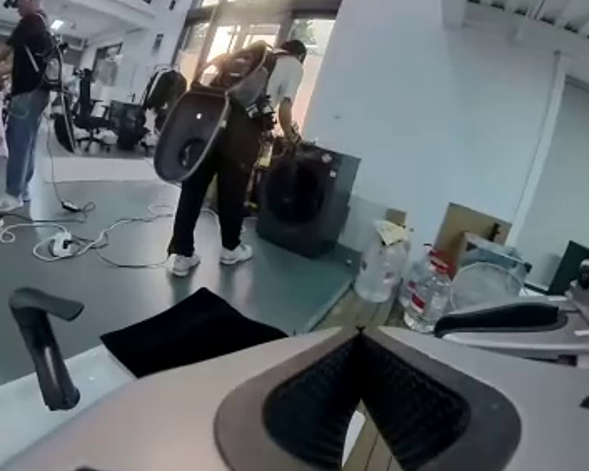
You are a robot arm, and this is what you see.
ok so the spot at pixel x=416, y=146 and the spot at pixel x=254, y=117, which one is further away from the camera in this shot The spot at pixel x=416, y=146.
ok so the spot at pixel x=342, y=25 and the spot at pixel x=451, y=106, which one is further away from the camera in this shot The spot at pixel x=342, y=25.
Given 10 feet, is the spot at pixel x=396, y=323 nearer the camera than that? Yes.
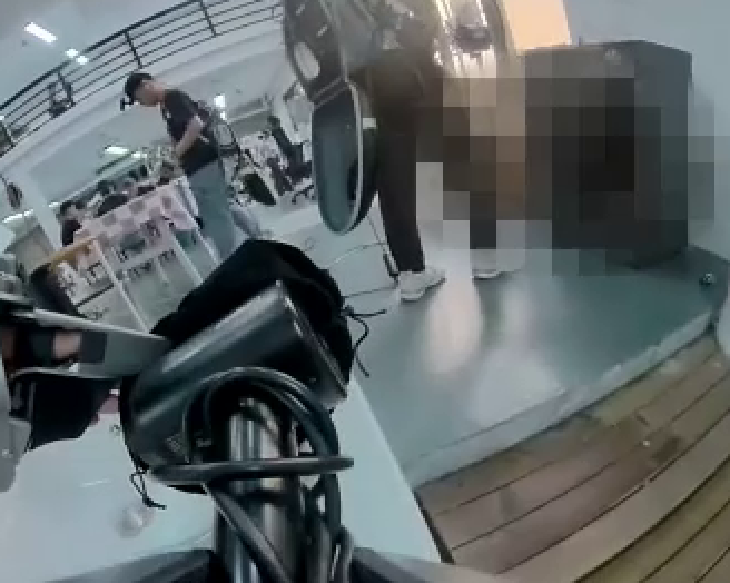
ok so the spot at pixel x=223, y=248 and the spot at pixel x=477, y=457, which one is further away from the camera in this shot The spot at pixel x=223, y=248.
ok so the spot at pixel x=423, y=490 and the spot at pixel x=346, y=272, which one is further away from the camera in this shot The spot at pixel x=346, y=272.
Given 17 feet, is the spot at pixel x=216, y=241 nearer the camera than that? Yes.
